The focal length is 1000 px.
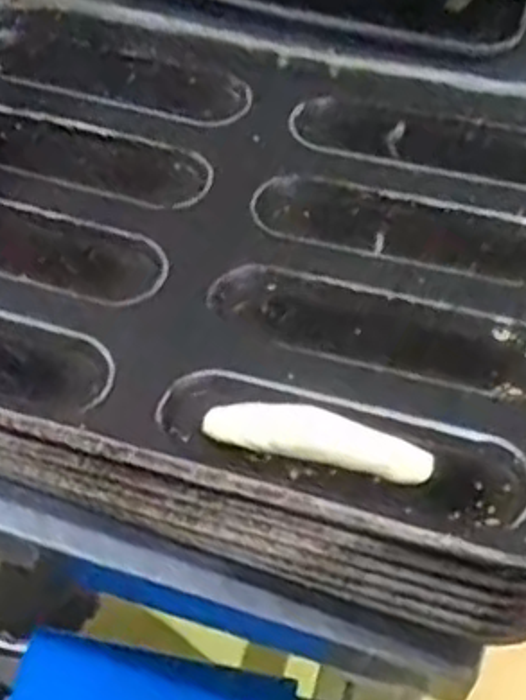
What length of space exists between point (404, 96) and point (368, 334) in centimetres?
22.8

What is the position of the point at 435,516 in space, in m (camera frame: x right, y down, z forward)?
(0.093, 0.090, 0.542)

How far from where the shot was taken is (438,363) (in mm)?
605

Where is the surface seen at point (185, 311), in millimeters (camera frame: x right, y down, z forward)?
(-49, -24, 634)

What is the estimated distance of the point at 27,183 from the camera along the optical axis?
71.3 centimetres

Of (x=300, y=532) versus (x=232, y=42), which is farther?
(x=232, y=42)

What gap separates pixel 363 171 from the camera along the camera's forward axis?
71.7cm

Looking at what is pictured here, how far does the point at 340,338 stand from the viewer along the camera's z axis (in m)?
0.620

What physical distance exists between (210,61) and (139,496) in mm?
375

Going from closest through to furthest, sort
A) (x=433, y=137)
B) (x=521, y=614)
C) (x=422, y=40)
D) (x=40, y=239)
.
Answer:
(x=521, y=614) < (x=40, y=239) < (x=433, y=137) < (x=422, y=40)

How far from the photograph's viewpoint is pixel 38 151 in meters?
0.742

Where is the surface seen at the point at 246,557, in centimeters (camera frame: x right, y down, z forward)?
(-0.9, 12.0, 57.8)

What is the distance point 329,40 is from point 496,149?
271 mm

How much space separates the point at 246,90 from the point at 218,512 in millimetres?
364

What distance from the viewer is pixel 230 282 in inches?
25.47

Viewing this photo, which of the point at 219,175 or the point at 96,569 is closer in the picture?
the point at 96,569

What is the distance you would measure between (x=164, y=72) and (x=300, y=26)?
216 mm

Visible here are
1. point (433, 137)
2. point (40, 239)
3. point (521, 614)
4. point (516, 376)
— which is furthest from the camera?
point (433, 137)

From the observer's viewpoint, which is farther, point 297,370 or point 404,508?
point 297,370

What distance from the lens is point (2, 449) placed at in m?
0.586

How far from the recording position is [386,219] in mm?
682

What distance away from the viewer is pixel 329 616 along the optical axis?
59.1 centimetres

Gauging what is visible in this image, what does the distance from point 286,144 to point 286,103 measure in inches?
2.17
